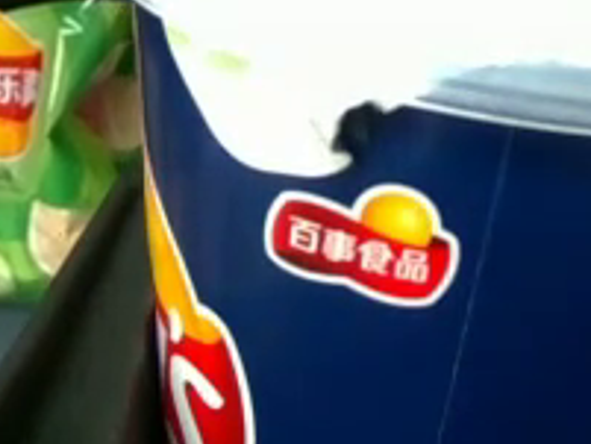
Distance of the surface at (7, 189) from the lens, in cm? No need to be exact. I'd estimate 47 cm.
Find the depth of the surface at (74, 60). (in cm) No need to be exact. Its depth is about 44 cm.
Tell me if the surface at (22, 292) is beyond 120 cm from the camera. no
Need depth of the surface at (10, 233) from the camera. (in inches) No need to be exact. It's roughly 19 in from the lens.
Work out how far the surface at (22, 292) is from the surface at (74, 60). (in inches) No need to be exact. I get 5 in.
